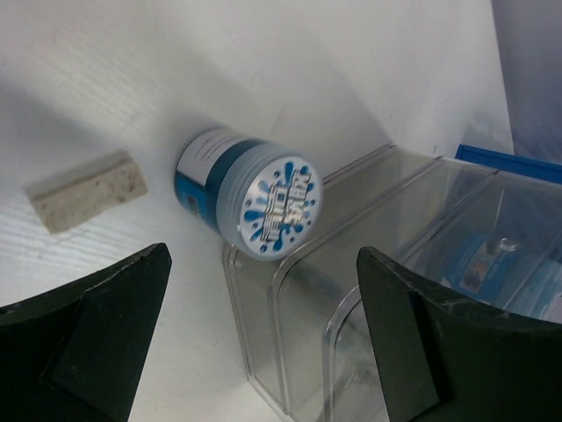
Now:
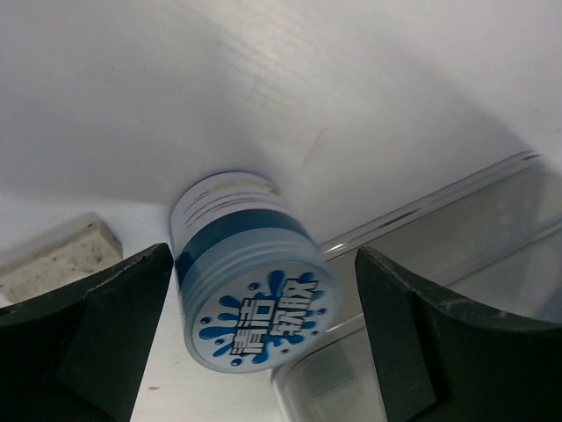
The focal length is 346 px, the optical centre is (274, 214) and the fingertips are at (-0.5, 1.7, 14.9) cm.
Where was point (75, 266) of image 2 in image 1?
[112, 193]
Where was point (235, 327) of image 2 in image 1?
[264, 212]
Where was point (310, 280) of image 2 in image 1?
[306, 172]
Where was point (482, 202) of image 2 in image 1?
[371, 174]
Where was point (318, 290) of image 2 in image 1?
[310, 183]
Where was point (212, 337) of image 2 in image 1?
[251, 220]
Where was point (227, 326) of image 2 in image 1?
[260, 210]
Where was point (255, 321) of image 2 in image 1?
[276, 208]
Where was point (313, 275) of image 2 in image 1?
[308, 168]
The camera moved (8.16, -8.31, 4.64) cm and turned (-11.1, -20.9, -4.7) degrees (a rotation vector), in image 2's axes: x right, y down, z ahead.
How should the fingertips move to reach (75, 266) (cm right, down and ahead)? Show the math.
In image 1: (112, 193)
Lens distortion: small
Without the rotation = (112, 193) rotated by (11.1, 20.9, 4.7) degrees = (251, 121)
Parallax in x = 251 - 75 = 176 px
Pixels from centre = 251 - 274 = -23 px
Depth = (focal length * move right - pixels from centre * move ahead) / parallax = (346 * 8.16 - (-23) * 4.64) / 176 = (2823.36 - (-106.72)) / 176 = 2930.08 / 176 = 16.6 cm
Right of the camera = (x - centre x) * depth / focal length = (75 - 274) * 16.6 / 346 = -9.5 cm
Down from the camera = (y - centre y) * depth / focal length = (266 - 214) * 16.6 / 346 = 2.5 cm
From the fingertips = (right, down, depth) - fingertips = (-9.5, 2.5, 16.6) - (-0.5, 1.7, 14.9) = (-9.0, 0.8, 1.7) cm
Between the fingers? no
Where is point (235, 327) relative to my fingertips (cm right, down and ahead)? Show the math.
In image 1: (264, 212)
Lens distortion: small
Without the rotation = (264, 212) rotated by (11.1, 20.9, 4.7) degrees = (399, 146)
Parallax in y = 146 - 327 = -181 px
Pixels from centre = 146 - 214 = -68 px
Depth = (focal length * move down - pixels from centre * move ahead) / parallax = (346 * (-8.31) - (-68) * 4.64) / (-181) = (-2875.26 - (-315.52)) / (-181) = -2559.74 / (-181) = 14.1 cm
Right of the camera = (x - centre x) * depth / focal length = (235 - 274) * 14.1 / 346 = -1.6 cm
Down from the camera = (y - centre y) * depth / focal length = (327 - 214) * 14.1 / 346 = 4.6 cm
From the fingertips = (right, down, depth) - fingertips = (-1.6, 4.6, 14.1) - (-0.5, 1.7, 14.9) = (-1.1, 2.9, -0.8) cm
Between the fingers? maybe
